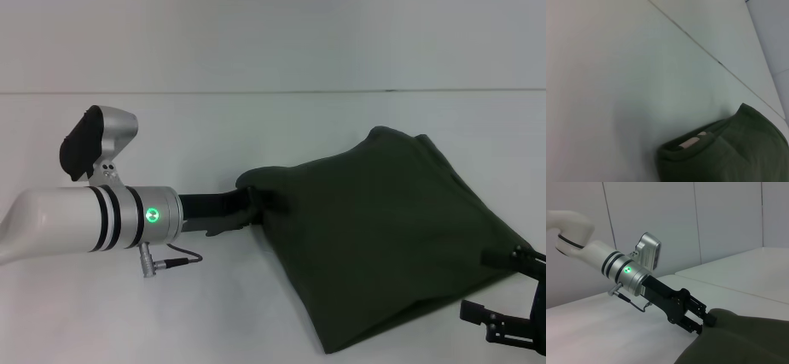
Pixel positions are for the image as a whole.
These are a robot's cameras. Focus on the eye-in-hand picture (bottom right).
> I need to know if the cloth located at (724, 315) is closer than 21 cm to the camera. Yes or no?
No.
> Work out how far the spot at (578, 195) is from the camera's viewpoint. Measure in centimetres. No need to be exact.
The camera is 81 cm from the spot at (578, 195).
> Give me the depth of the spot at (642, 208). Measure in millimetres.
The spot at (642, 208) sits about 928 mm away.
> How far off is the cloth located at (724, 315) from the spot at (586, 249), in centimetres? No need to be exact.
Close to 30 cm.
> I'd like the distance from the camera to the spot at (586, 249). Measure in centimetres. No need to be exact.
The camera is 45 cm from the spot at (586, 249).
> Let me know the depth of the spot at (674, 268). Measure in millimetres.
It's 1055 mm away.
